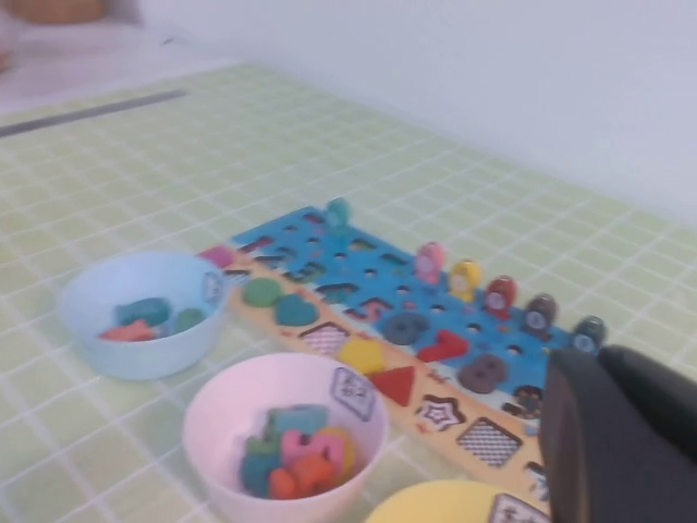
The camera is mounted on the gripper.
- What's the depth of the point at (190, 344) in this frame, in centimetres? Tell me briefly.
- The z-distance from the camera to the point at (190, 344) is 49.1 centimetres.
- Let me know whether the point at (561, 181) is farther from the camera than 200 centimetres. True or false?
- False.
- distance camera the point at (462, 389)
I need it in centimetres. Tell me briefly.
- The estimated depth of the point at (462, 389) from the camera is 49.4 centimetres.
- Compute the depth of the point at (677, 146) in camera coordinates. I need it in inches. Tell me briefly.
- The point at (677, 146) sits 28.9 inches from the camera.
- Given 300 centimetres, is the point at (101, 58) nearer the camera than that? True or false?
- True.
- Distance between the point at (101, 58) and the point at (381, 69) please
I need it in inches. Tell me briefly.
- From the point at (101, 58) to the point at (381, 69) it is 21.4 inches.
